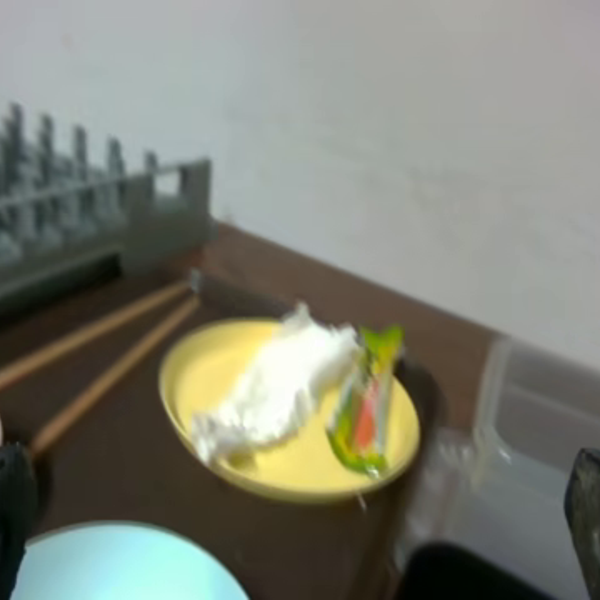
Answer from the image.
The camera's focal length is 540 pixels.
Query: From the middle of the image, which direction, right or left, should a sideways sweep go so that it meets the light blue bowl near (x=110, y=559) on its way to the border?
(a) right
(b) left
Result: b
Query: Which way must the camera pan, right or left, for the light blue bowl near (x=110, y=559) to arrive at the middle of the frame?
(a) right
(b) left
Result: b
